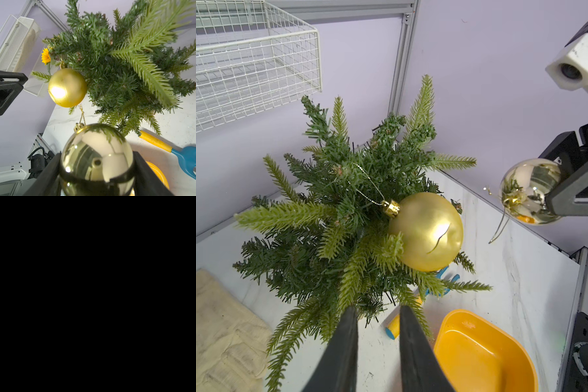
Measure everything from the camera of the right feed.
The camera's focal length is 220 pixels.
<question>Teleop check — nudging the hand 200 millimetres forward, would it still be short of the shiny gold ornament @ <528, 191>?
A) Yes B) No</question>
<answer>B</answer>
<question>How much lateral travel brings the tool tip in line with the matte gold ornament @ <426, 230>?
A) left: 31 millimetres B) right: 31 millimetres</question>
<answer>B</answer>
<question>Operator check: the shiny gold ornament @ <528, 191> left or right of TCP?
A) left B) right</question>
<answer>B</answer>
